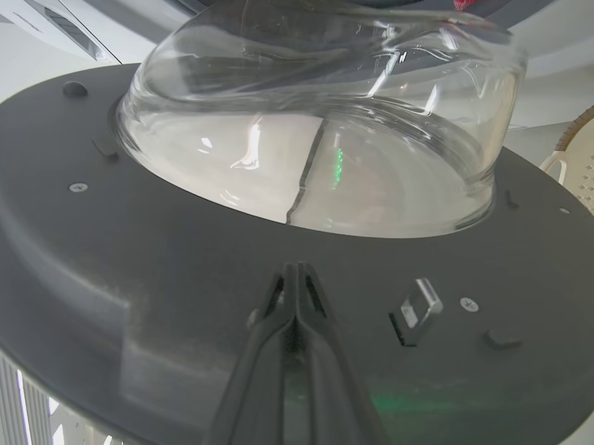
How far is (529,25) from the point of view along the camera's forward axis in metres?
0.28

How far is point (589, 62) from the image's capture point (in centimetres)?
31.1

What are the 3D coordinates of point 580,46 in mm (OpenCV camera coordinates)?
(268, -167, 295)

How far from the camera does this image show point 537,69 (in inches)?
13.58

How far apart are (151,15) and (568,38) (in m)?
0.40

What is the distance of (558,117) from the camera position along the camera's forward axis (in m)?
0.46

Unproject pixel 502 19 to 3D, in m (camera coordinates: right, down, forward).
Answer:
(0.191, -0.189, 0.295)

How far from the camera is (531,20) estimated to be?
28.0 centimetres

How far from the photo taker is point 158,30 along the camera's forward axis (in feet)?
1.12

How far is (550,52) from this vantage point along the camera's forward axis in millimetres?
316

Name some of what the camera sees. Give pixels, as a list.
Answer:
- latch hook [422,306]

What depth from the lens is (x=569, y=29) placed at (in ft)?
0.91
